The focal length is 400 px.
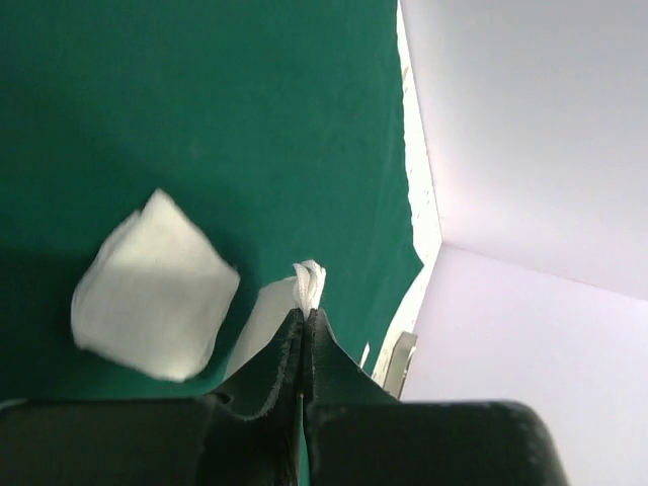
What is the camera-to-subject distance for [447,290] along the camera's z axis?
3.309ft

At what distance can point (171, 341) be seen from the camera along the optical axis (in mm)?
138

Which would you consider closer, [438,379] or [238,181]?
[238,181]

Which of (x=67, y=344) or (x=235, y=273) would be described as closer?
(x=67, y=344)

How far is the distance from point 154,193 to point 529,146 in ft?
1.261

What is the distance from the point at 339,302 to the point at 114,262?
0.222 m

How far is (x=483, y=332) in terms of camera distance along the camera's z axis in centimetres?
96.3

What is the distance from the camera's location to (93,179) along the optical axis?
0.323ft

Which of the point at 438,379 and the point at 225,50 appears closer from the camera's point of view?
the point at 225,50

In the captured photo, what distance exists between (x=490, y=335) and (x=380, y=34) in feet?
2.904

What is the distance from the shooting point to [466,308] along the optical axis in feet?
3.236

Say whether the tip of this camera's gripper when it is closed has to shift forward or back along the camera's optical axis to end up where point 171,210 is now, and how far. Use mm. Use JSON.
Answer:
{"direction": "back", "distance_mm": 25}

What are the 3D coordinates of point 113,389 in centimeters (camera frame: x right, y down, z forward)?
(-6.9, 4.6, 12.4)

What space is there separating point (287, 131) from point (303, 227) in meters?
0.060

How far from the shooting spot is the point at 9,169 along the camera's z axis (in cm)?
8.1

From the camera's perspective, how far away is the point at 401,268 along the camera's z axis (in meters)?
0.500

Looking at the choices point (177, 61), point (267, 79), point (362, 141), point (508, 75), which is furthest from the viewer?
point (508, 75)

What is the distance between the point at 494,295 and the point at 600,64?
788 millimetres

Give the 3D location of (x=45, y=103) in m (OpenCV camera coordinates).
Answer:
(-0.061, -0.030, 0.083)

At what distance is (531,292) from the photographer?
3.118ft

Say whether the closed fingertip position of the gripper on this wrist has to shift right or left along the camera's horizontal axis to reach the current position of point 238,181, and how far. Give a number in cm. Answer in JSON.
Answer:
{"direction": "left", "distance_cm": 2.7}

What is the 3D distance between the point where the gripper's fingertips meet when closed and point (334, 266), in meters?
0.133

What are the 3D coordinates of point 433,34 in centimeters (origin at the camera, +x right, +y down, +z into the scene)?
(7.6, -15.6, 29.0)

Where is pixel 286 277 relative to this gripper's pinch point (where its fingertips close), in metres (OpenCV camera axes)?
(-0.016, -0.007, 0.067)

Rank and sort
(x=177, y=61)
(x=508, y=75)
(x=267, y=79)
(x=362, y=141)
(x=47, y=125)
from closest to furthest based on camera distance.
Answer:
(x=47, y=125) < (x=177, y=61) < (x=267, y=79) < (x=362, y=141) < (x=508, y=75)

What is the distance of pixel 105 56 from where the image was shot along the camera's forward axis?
3.62 inches

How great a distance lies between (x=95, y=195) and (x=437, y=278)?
0.985m
